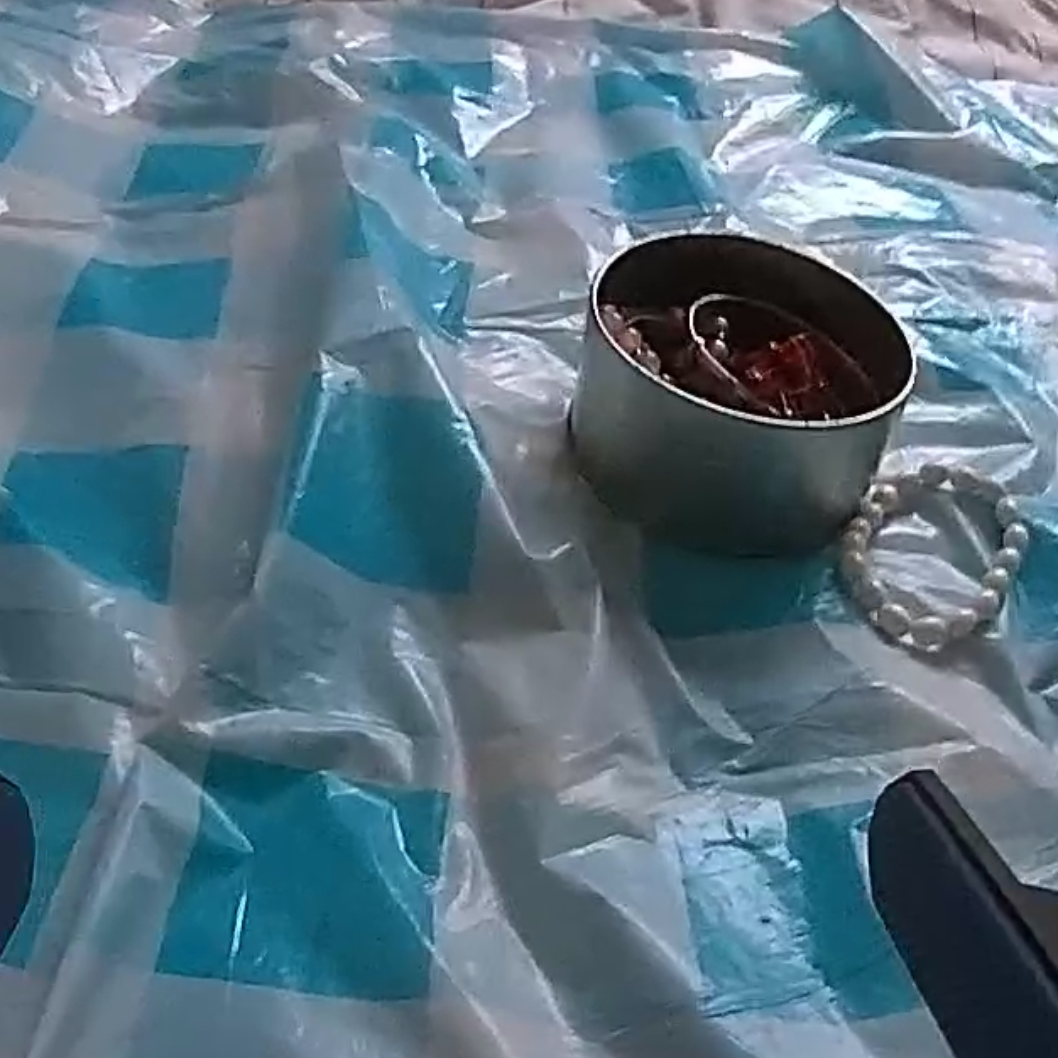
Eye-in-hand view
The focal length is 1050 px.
**Question:** if the fingers only open to 43 millimetres, is the round metal tin located at (734, 445) too wide for them? Format: JSON
**Answer:** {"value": true}

**Question:** Should the round metal tin located at (734, 445) be slid right or left to be centred horizontally, assuming the camera doesn't move? Format: JSON
**Answer:** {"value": "left"}

